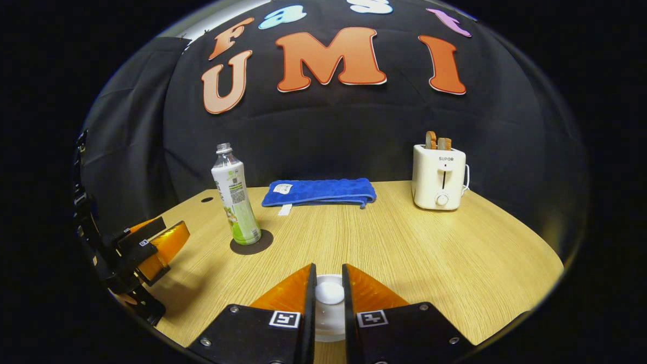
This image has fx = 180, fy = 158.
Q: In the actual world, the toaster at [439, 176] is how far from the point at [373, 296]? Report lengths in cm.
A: 37.1 centimetres or so.
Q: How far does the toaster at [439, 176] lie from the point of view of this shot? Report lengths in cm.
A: About 34.8 centimetres.
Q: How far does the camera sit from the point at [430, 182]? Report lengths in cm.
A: The camera is 36.6 centimetres from the point at [430, 182].
